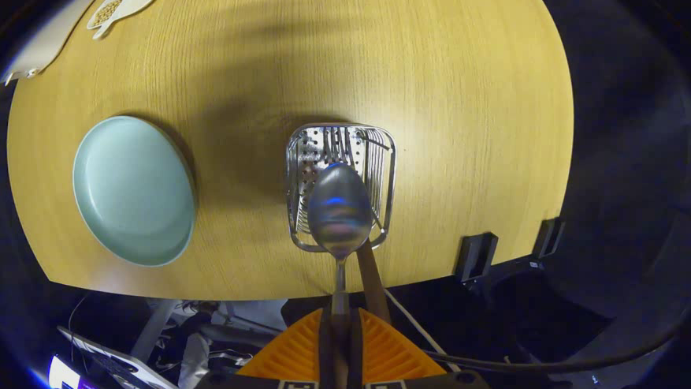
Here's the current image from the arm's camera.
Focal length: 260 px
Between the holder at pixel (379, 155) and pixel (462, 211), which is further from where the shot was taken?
pixel (462, 211)
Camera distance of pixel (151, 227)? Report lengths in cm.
about 27.1 cm
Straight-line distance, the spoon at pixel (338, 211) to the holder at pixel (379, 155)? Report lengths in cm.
about 14.3 cm
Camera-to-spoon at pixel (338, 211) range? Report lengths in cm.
about 15.5 cm
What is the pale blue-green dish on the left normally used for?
Serving or holding food.
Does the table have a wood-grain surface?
Yes, the tabletop has a light wood grain.
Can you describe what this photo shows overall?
An orange gripper at the bottom edge is holding a metal spoon over a light wooden table. Beneath the spoon is a metal wire holder with utensils in it, and a pale blue-green dish sits to the left. Cables and other equipment can be seen in the dark area beyond the table.
